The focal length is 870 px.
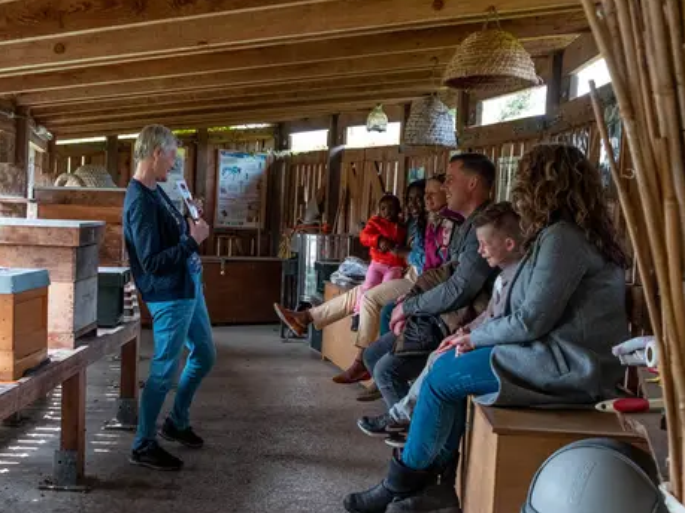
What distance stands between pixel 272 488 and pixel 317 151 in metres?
7.27

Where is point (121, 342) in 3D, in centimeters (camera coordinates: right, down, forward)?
(-118, 46, 463)

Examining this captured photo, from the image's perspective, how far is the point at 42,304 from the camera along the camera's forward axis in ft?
11.0

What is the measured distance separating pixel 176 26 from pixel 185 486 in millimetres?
3125

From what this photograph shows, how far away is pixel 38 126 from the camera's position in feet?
30.2

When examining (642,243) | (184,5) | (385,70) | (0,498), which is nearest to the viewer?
(642,243)

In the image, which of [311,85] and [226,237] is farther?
[226,237]

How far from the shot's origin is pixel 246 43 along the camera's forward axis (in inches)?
243

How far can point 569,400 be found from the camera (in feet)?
9.78

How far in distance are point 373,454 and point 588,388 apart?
2206mm

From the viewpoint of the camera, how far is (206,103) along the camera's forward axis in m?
9.43

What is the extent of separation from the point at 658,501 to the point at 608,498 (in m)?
0.12

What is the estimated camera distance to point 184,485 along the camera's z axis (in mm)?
4245

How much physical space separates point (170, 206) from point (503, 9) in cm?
251

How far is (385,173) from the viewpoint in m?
9.80

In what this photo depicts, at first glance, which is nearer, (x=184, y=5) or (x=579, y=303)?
(x=579, y=303)

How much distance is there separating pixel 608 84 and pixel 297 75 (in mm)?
3236

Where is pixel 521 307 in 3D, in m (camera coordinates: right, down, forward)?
(0.62, 0.18, 3.02)

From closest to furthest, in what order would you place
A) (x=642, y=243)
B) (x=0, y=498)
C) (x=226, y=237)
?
(x=642, y=243), (x=0, y=498), (x=226, y=237)

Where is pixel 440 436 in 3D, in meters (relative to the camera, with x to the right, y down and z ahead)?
(0.37, 0.68, 3.32)

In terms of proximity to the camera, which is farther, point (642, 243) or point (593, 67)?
point (593, 67)

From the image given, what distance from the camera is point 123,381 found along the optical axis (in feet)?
17.5

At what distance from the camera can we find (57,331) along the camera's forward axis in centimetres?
381
